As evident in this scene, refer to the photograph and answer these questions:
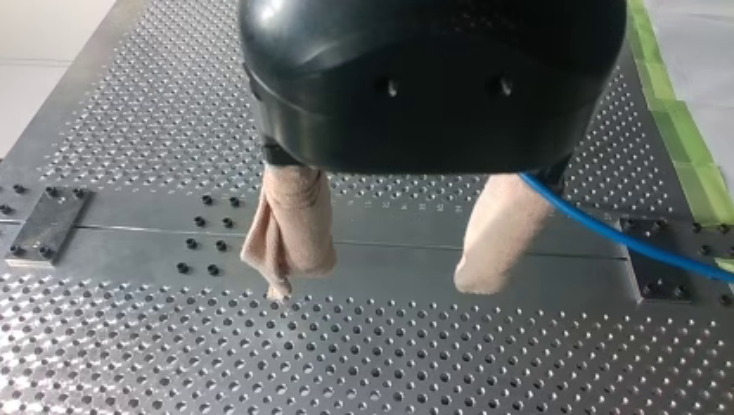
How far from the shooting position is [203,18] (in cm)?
81.1

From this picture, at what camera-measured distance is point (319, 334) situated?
479 mm

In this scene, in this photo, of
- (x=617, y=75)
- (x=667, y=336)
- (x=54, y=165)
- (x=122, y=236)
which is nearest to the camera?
(x=667, y=336)

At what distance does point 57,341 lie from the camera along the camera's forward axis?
47.3 cm

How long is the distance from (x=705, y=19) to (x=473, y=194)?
0.569 metres

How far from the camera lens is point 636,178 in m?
0.606

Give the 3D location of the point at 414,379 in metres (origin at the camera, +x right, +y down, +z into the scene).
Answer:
(0.036, 0.134, 0.454)

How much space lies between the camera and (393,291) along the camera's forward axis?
0.510m

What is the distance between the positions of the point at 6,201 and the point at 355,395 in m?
0.441

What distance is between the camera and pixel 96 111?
26.43 inches

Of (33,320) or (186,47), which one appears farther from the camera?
(186,47)

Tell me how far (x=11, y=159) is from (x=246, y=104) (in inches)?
11.01

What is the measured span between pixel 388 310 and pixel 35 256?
1.166 ft

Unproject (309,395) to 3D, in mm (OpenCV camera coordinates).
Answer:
(-54, 145, 445)

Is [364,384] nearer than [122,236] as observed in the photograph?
Yes

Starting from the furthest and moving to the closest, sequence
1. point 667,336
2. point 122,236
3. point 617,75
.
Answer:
point 617,75 → point 122,236 → point 667,336

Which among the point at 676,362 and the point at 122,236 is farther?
the point at 122,236

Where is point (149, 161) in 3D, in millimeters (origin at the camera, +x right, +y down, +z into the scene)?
(-261, -73, 616)

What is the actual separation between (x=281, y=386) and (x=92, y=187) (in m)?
0.328

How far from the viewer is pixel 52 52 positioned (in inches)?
71.85

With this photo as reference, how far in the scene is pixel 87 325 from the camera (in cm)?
48.3

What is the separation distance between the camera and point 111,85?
2.309ft

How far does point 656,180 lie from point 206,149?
52.6 cm
